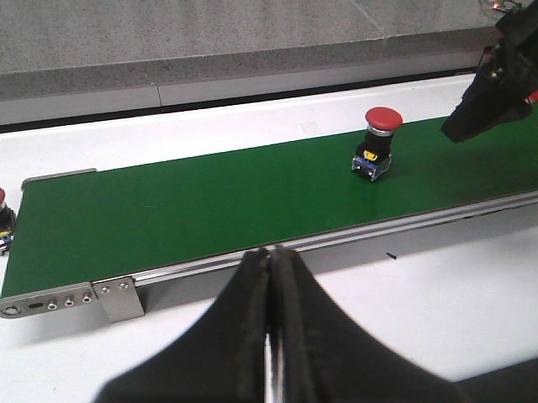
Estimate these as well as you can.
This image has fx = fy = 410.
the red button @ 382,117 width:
3.6 centimeters
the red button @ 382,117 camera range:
42.2 centimeters
